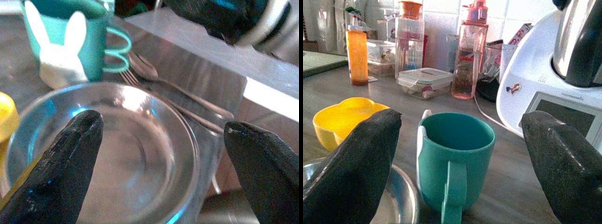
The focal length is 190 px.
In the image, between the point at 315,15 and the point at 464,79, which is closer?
the point at 464,79

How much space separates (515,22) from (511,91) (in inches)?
12.77

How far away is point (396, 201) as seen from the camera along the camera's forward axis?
0.621ft

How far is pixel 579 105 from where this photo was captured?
1.075ft

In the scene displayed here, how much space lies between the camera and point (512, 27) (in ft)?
2.00

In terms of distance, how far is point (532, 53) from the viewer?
42.1 centimetres

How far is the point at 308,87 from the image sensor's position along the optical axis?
1.661ft

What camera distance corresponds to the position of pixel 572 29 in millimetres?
350

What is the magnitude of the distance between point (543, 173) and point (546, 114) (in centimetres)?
2.8

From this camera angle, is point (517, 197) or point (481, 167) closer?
point (481, 167)

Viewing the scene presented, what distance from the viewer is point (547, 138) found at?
0.247 ft

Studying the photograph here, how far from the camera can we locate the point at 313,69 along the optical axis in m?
0.61

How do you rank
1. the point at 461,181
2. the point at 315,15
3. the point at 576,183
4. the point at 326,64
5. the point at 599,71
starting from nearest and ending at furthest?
the point at 576,183 → the point at 461,181 → the point at 599,71 → the point at 326,64 → the point at 315,15

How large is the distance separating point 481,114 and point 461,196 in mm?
326

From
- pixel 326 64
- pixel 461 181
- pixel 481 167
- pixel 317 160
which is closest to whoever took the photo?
pixel 461 181

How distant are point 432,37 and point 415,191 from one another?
70.0cm

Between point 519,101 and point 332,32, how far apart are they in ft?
3.75

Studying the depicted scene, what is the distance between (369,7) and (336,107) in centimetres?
83.3

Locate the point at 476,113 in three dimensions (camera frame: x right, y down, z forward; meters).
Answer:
(0.061, 0.012, 0.475)

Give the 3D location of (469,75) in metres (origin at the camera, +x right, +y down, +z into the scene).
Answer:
(0.051, -0.095, 0.548)

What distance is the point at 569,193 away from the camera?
0.06 m

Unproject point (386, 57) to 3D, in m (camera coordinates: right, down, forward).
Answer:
(-0.230, -0.180, 0.659)

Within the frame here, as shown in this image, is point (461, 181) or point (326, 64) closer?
point (461, 181)
